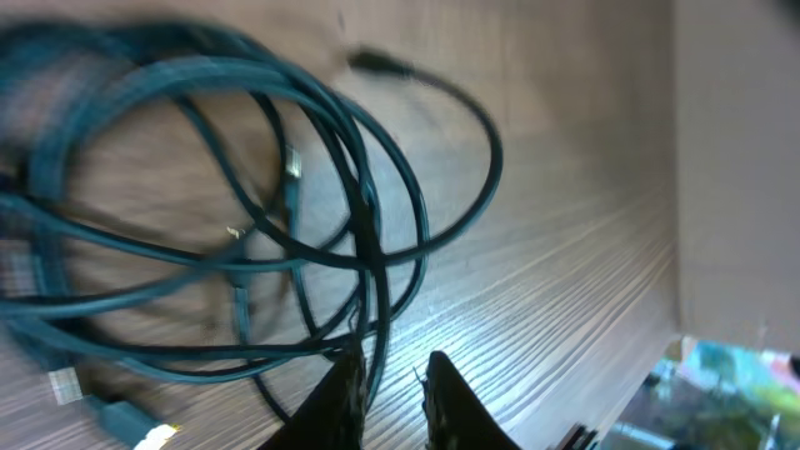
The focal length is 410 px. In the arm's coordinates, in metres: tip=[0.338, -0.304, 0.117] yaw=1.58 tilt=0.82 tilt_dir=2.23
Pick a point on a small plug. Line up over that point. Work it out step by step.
Small plug: pixel (126, 423)
Going straight down, the gripper lands at: (221, 294)
Gap right in the picture ≈ -0.038 m
Gap up in the picture ≈ -0.051 m
Picture right, in the arm's axes = (cos(yaw), sin(yaw)) = (cos(1.58), sin(1.58)) = (-0.009, 1.000)
Picture up, in the arm's axes = (-sin(yaw), cos(yaw)) = (-1.000, -0.009)
Move = gap right × picture right + gap up × picture up = -0.038 × (-0.009, 1.000) + (-0.051) × (-1.000, -0.009) = (0.051, -0.038) m
New position = tip + move = (0.338, -0.304) + (0.051, -0.038) = (0.389, -0.342) m
Distance to move = √(0.051² + (-0.038)²) = 0.064 m
Already lined up (within 0.02 m)? 0.064 ≥ 0.02, so no
